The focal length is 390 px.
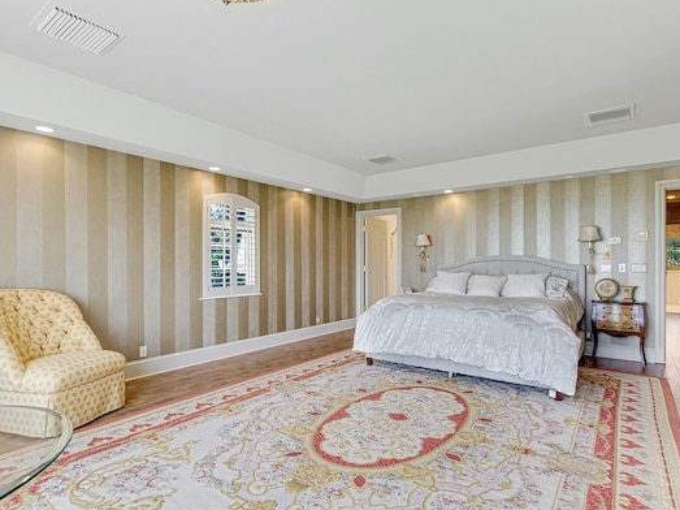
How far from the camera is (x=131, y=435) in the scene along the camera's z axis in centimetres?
286

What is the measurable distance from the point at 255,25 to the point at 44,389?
9.76ft

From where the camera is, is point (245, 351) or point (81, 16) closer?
point (81, 16)

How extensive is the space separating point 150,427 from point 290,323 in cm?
338

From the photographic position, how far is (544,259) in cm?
557

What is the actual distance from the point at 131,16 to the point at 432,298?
3.81 meters

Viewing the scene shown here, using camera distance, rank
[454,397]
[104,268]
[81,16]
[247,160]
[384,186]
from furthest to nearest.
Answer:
[384,186], [247,160], [104,268], [454,397], [81,16]

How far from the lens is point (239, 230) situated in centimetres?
556

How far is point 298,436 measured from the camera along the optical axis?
9.13 ft

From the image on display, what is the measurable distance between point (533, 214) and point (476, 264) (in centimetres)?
112

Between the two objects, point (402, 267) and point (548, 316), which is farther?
point (402, 267)

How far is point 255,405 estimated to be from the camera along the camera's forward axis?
3.40 m

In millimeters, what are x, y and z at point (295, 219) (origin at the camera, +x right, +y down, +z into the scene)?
(-714, -579, 6451)

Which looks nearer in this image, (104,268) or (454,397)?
(454,397)

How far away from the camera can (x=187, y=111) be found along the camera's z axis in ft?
13.9

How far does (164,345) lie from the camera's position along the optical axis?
4703mm

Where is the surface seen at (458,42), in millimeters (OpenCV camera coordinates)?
(861, -1536, 2825)

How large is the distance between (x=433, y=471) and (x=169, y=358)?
11.6 feet

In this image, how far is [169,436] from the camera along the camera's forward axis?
2.82 metres

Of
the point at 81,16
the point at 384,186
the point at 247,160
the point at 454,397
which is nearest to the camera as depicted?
the point at 81,16

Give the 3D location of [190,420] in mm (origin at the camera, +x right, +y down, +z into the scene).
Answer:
(-1172, 1309, 3102)

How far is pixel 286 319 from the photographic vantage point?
624cm

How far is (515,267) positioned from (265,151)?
156 inches
